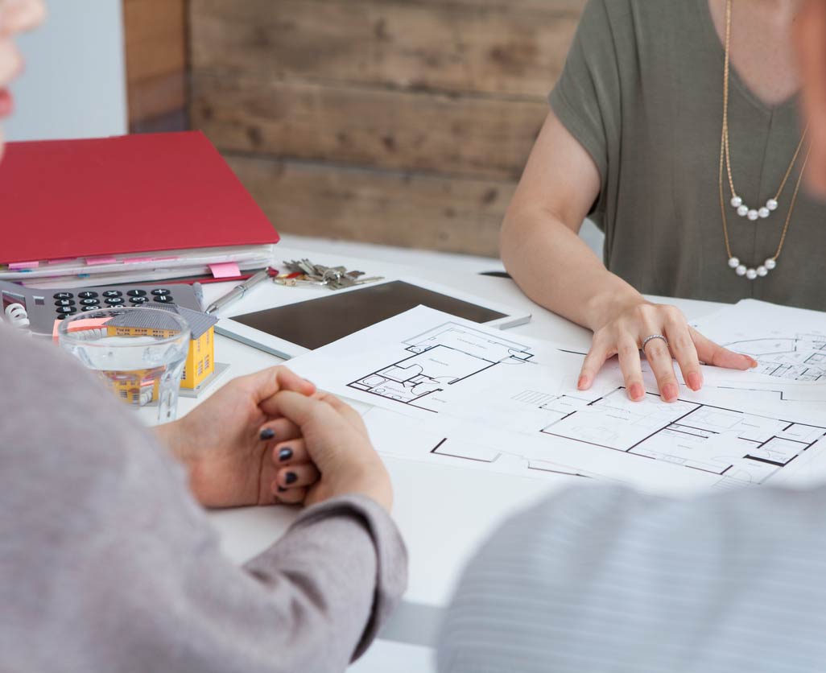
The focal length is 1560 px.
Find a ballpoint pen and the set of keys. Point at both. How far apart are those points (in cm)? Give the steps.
Ballpoint pen: at (238, 291), depth ≈ 150.5 cm
Set of keys: at (320, 276), depth ≈ 156.8 cm
Offset across the image ≈ 7.8 cm
Depth offset = 156.8 - 150.5 = 6.3 cm
Straight-line distance = √(offset across the image² + depth offset²) = √(7.8² + 6.3²) = 10.0 cm
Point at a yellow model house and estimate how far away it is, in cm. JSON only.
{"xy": [167, 328], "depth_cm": 126.9}
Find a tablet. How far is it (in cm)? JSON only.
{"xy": [353, 315], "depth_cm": 146.0}
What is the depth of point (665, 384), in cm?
130.5
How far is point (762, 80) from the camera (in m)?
1.762
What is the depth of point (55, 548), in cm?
86.0
